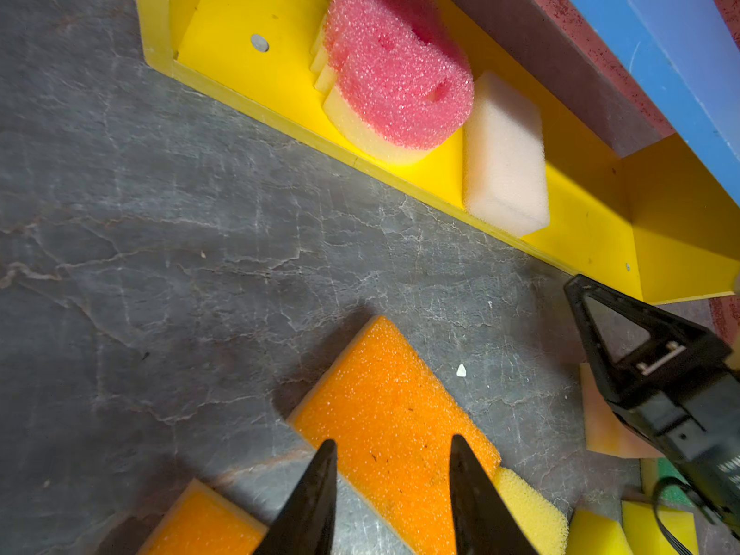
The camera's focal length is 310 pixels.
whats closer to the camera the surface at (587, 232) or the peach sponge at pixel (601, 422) the peach sponge at pixel (601, 422)
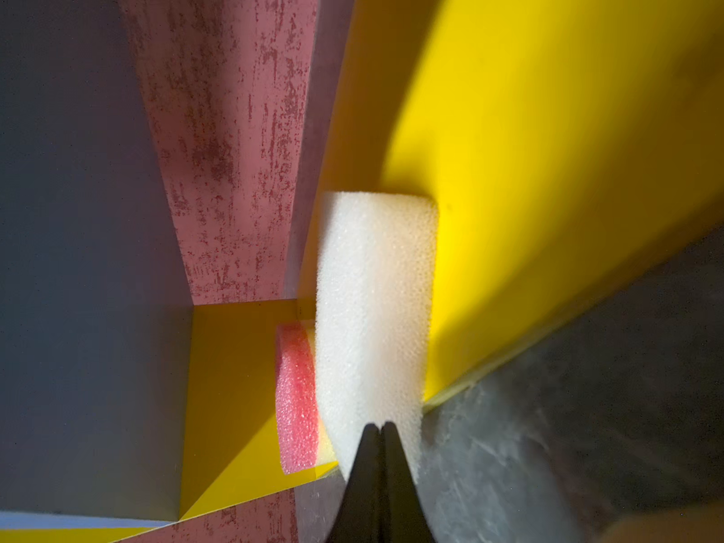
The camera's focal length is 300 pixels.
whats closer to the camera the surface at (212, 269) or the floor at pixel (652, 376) the floor at pixel (652, 376)
